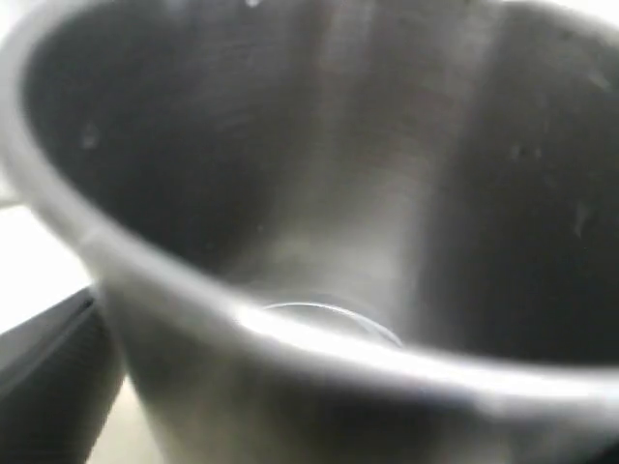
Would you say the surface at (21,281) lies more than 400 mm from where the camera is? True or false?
False

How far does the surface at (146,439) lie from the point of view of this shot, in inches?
About 6.3 in

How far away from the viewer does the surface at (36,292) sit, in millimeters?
About 202 mm

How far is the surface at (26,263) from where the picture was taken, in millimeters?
About 214 mm

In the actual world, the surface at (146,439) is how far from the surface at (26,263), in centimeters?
About 10.3 cm

